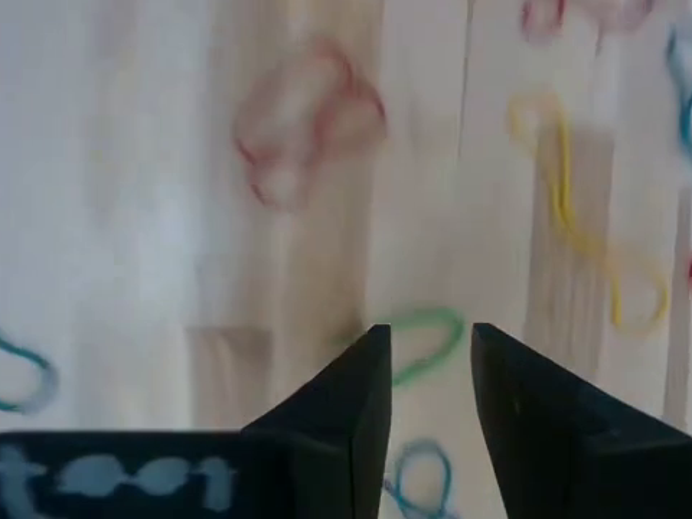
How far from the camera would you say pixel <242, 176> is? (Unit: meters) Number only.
0.23

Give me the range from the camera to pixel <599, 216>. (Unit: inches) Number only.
10

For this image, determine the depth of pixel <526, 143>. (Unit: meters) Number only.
0.24

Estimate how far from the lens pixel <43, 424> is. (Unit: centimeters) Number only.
22

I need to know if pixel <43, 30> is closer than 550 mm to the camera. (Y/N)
Y

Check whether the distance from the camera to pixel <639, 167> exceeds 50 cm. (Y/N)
N

